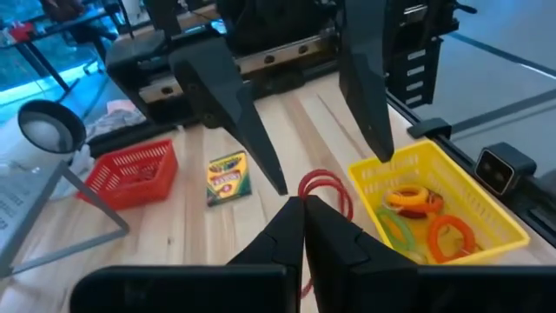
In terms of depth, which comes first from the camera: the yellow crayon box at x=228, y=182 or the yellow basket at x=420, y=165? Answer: yellow basket
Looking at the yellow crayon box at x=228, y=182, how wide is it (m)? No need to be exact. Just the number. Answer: 0.07
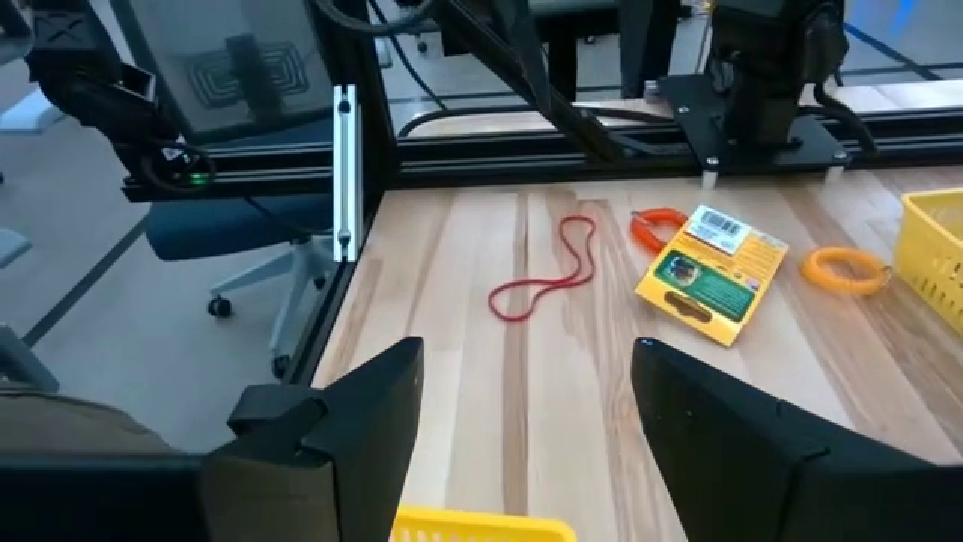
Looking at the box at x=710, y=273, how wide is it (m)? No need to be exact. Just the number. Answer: 0.07
